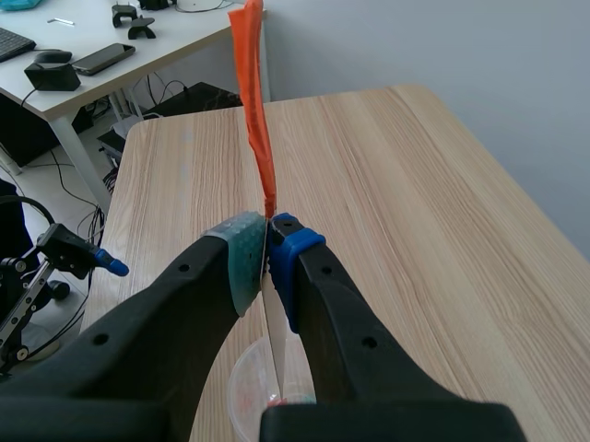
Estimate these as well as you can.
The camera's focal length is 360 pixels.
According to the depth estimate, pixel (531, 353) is 14.1 inches from the camera.
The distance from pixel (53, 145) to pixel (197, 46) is 56.8 inches.
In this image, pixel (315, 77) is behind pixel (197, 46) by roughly 6.9 inches.
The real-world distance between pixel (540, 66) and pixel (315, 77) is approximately 25.5 inches.
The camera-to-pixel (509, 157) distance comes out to 28.0 inches.
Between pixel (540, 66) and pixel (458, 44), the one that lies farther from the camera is pixel (458, 44).
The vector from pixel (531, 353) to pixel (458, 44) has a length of 22.6 inches.
